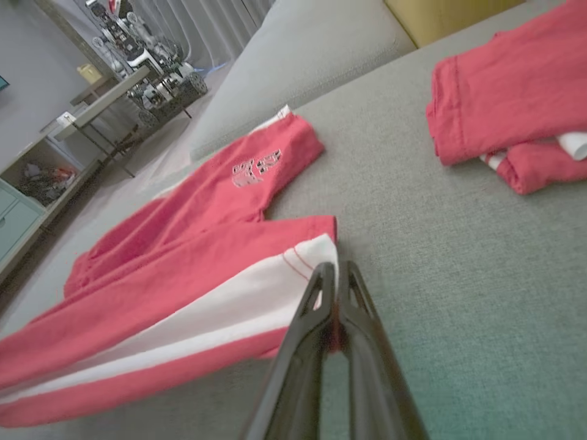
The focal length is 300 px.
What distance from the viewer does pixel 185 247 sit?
22.1 cm

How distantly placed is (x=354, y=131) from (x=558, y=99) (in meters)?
0.166

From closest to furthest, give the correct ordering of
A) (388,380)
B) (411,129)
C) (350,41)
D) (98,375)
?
(388,380)
(98,375)
(411,129)
(350,41)

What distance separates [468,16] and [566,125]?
418 millimetres

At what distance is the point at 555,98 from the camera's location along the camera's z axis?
0.529 ft

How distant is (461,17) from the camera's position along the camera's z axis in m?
0.445

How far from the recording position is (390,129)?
0.869 feet

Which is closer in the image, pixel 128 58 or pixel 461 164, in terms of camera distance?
pixel 461 164

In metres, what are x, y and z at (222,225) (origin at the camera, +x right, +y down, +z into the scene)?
(-0.049, 0.004, 0.222)

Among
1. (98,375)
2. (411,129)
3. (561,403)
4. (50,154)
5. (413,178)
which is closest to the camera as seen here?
(561,403)

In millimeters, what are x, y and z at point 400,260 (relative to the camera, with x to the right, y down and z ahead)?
(66, 25, 180)

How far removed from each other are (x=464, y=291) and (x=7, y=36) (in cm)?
380.5

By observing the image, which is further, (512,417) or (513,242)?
(513,242)

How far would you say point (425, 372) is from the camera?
0.142 metres

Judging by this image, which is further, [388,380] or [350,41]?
[350,41]

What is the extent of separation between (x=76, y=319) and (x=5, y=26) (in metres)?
3.692

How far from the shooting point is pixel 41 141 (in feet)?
7.495

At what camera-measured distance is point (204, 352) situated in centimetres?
15.2

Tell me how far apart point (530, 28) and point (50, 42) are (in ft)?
12.987

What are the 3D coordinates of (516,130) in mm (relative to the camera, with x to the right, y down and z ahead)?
(133, -54, 164)

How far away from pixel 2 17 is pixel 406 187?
12.632 feet

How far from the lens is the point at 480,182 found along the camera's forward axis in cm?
18.1

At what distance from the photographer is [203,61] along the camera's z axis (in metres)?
3.677
